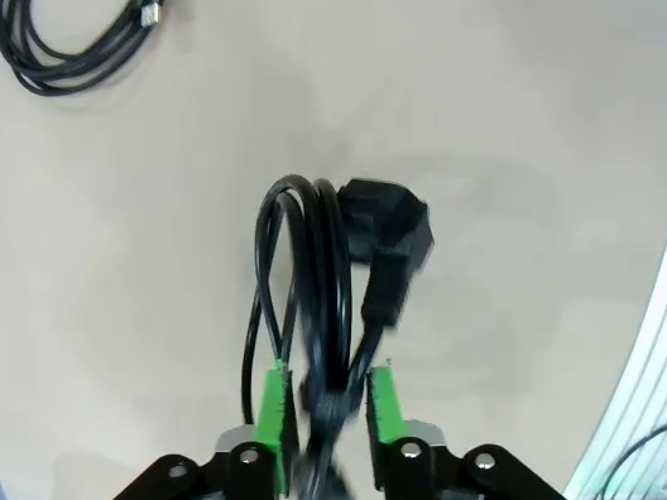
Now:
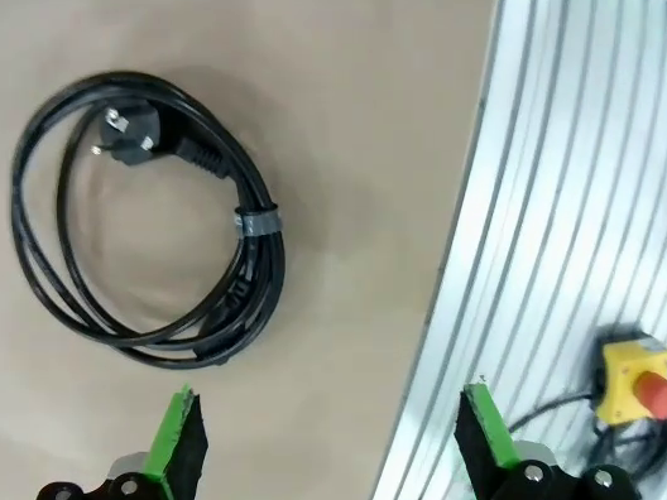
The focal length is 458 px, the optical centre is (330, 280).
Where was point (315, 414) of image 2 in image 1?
[527, 449]
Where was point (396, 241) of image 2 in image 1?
[611, 312]
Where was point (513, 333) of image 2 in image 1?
[643, 368]
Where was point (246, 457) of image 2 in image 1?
hidden
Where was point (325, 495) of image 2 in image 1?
out of view
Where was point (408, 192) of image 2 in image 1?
[624, 274]
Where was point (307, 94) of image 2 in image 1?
[562, 195]
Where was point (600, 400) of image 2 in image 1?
out of view
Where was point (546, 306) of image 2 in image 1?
out of view
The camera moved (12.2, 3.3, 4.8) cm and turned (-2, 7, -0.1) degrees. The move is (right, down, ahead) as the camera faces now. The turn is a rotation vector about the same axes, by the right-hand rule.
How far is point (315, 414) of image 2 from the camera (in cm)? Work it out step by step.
In image 1: (527, 449)
Lens distortion: too large to triangulate
Depth ~ 28.5 cm
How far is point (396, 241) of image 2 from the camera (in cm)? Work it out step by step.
In image 1: (611, 312)
Lens distortion: too large to triangulate
Depth ~ 24.5 cm
